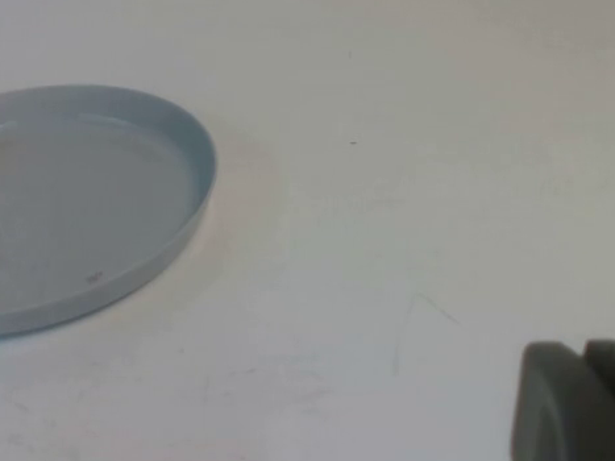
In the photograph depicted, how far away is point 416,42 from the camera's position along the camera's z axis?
1.753 feet

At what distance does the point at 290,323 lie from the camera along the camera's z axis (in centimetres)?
33.0

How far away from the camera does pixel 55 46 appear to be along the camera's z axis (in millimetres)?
549

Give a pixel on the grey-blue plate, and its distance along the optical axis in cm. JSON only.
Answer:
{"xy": [17, 204], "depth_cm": 39.3}

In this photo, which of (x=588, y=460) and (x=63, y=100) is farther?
(x=63, y=100)

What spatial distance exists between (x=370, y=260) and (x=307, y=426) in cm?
9.7

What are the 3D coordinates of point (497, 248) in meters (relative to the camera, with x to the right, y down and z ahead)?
(0.085, 0.008, 0.364)

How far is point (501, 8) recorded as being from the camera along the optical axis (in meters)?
0.571

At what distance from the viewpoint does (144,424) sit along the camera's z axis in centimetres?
29.0

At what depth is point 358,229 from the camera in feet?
1.243

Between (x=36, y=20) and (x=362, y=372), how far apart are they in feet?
1.353

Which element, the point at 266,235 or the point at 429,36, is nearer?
the point at 266,235

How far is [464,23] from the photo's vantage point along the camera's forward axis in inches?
21.88

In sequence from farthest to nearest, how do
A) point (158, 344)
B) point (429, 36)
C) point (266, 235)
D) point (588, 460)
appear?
point (429, 36) > point (266, 235) > point (158, 344) > point (588, 460)

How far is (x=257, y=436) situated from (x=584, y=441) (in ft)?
0.679

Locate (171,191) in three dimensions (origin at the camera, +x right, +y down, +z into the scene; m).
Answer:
(-0.068, -0.019, 0.397)

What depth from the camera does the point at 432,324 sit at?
1.073ft

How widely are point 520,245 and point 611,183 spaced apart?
70mm
